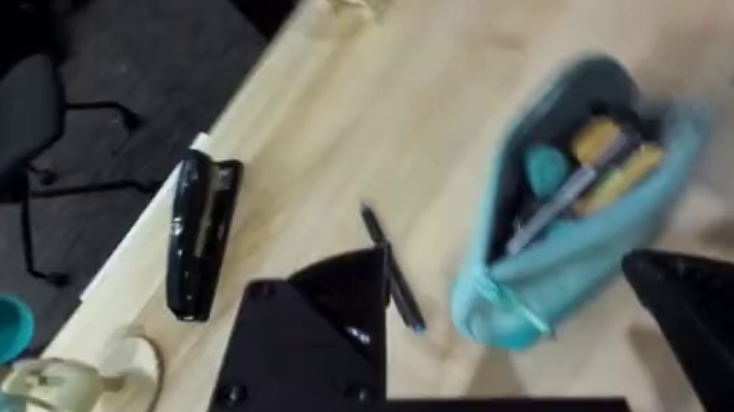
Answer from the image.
What's the range from the camera to pixel 65,43 in inches?
102.7
Which is nearest the camera out of pixel 454,326 and pixel 308,132?
pixel 454,326
Pixel 194,58 or pixel 441,283: which one is nearer the camera?
pixel 441,283
I'm trying to figure out if pixel 171,20 or pixel 556,98 is closer to the camera. Which?
pixel 556,98
So how far is pixel 441,283 from pixel 171,20 in inches?
86.2
